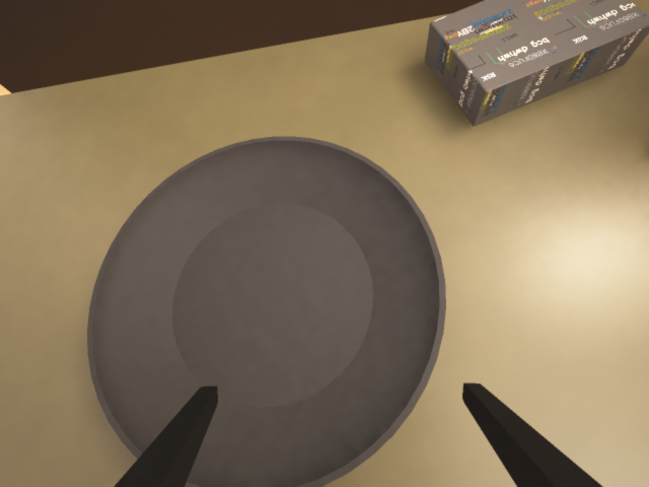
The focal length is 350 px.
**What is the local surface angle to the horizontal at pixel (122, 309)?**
Approx. 36°.

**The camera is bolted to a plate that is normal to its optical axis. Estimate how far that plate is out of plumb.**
Approx. 66°.

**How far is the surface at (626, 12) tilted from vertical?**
Approx. 90°.

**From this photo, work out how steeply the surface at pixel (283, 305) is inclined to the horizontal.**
Approx. 0°.

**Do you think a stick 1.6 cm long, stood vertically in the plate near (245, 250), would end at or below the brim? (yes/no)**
Yes.

